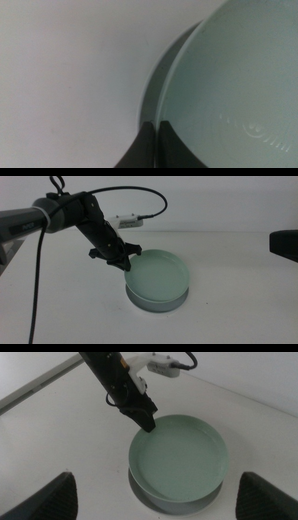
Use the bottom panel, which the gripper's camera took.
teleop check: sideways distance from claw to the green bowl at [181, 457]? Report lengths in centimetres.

That's 6.8 centimetres right.

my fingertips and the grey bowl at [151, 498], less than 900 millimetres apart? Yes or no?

Yes

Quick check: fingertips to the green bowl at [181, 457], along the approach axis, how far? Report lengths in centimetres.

That'd be 35.7 centimetres.

